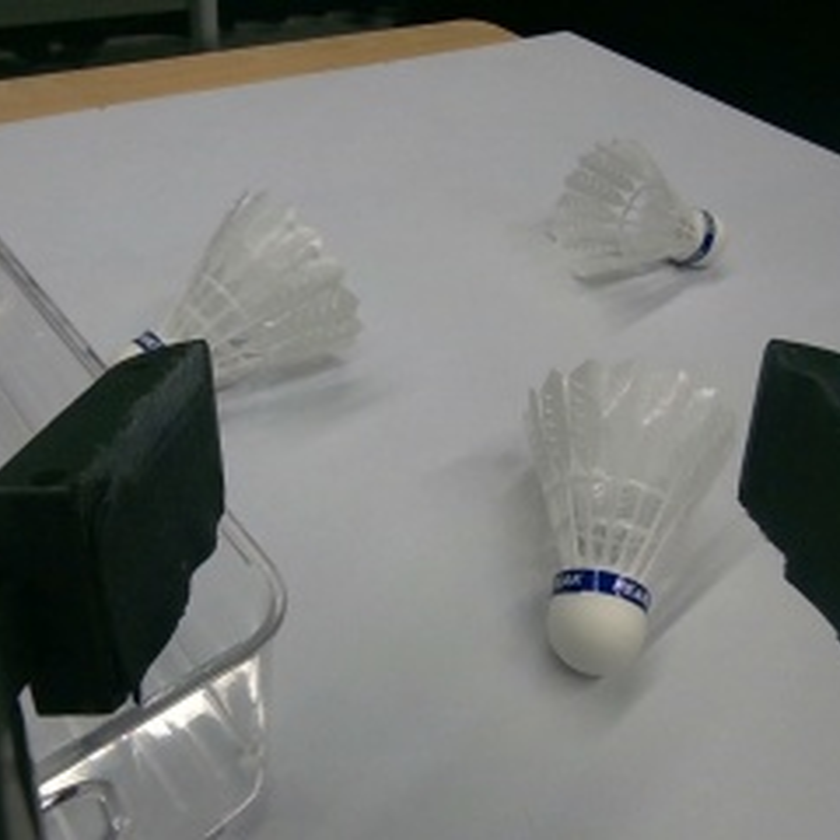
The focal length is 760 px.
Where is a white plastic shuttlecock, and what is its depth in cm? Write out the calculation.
Pixel: (628, 425)
Edge pixels: (630, 362), (630, 663)
Apparent size = 663 - 362 = 301 px
Physical size ≈ 8.2 cm
Distance from the camera = focal length * physical size / apparent size = 760 * 8.2 / 301 = 20.7 cm
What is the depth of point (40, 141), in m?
0.370
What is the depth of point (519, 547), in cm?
23.4
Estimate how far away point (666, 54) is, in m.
0.689
